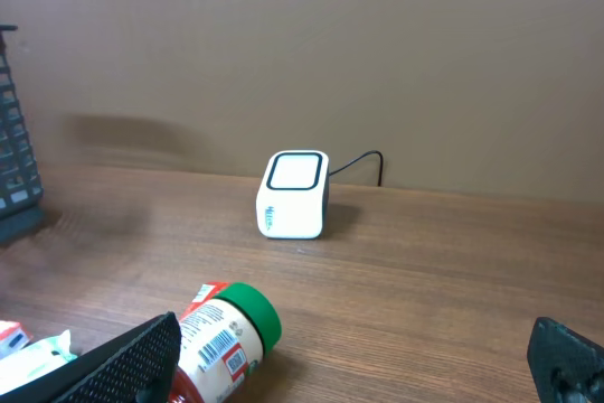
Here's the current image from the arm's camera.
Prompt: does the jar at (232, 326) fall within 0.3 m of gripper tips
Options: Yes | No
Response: Yes

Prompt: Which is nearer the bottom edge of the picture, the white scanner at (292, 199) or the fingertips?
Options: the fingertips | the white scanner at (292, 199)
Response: the fingertips

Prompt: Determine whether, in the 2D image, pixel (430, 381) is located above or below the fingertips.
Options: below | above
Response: below

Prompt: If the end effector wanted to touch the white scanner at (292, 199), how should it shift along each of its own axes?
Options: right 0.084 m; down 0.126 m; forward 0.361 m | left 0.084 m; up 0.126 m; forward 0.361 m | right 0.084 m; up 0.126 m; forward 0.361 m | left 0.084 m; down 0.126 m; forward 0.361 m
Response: left 0.084 m; down 0.126 m; forward 0.361 m

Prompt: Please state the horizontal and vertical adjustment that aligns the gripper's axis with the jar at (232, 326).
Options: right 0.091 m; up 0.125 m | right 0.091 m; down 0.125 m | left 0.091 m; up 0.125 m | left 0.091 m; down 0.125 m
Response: left 0.091 m; down 0.125 m

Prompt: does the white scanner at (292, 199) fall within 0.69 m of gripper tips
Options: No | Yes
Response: Yes

